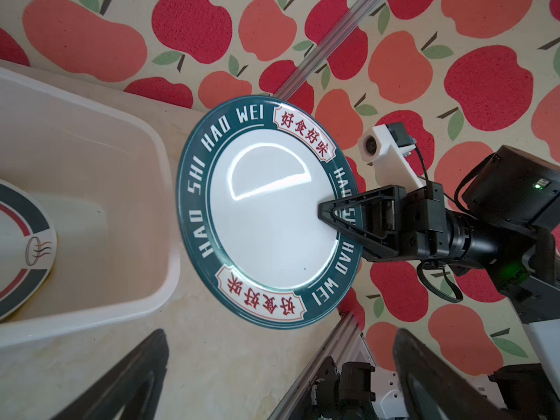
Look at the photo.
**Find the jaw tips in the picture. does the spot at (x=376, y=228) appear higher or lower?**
The spot at (x=376, y=228) is higher in the picture.

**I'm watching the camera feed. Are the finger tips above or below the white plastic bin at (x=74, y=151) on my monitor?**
In the photo, the finger tips are below the white plastic bin at (x=74, y=151).

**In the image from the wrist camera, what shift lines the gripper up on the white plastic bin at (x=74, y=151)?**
The lateral and vertical move bringing the gripper in line with the white plastic bin at (x=74, y=151) is 264mm to the left and 10mm up.

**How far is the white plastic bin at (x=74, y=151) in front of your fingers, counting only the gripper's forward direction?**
The gripper's remaining advance to be level with the white plastic bin at (x=74, y=151) is 244mm.

